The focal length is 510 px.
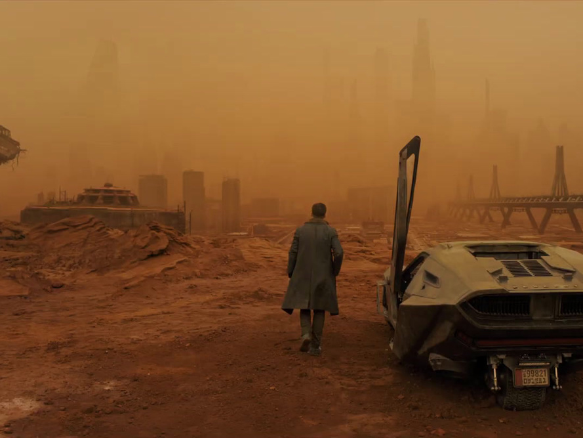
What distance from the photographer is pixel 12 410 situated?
178 inches

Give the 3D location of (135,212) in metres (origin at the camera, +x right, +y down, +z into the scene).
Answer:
(-7.29, -0.30, 24.72)

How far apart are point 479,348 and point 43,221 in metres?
24.6

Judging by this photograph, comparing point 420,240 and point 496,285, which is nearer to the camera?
point 496,285

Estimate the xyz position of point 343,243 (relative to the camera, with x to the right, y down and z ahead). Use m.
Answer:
(2.24, 1.06, 21.58)

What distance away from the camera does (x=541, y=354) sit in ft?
13.2

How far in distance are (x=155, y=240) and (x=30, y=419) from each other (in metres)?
10.7

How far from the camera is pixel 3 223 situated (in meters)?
21.6

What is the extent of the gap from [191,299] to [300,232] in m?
4.91

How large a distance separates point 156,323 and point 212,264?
20.4 feet

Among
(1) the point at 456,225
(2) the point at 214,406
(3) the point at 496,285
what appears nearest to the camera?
(3) the point at 496,285

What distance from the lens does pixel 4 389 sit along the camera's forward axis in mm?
5079

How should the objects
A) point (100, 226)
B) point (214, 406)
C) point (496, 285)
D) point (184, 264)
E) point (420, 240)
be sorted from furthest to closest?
point (420, 240), point (100, 226), point (184, 264), point (214, 406), point (496, 285)

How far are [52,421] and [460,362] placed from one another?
3.38 metres

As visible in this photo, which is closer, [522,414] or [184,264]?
[522,414]

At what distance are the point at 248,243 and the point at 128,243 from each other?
6.10 metres

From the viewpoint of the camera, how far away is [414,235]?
4415cm

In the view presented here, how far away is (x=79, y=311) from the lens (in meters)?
9.19

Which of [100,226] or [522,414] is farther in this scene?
[100,226]

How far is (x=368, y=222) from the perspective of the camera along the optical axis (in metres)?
62.1

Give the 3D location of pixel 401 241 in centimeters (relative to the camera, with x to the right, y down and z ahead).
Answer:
(112, 23, 511)

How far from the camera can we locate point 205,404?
4609mm

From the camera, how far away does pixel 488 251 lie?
478 cm
